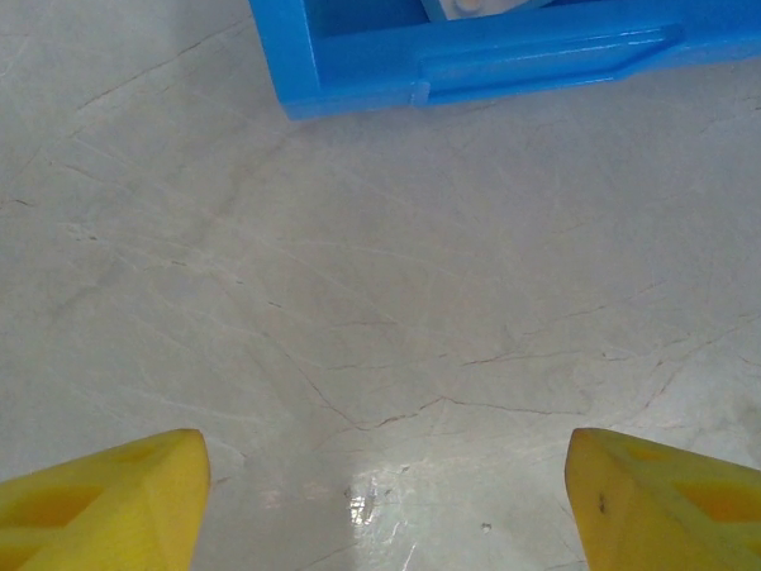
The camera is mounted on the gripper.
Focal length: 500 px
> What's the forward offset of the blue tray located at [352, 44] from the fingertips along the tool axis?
72 mm
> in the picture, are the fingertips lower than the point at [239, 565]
No
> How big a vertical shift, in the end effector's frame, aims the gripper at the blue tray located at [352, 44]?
Up 68 mm
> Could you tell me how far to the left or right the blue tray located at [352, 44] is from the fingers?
Left 8 mm
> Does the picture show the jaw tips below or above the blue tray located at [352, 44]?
Below
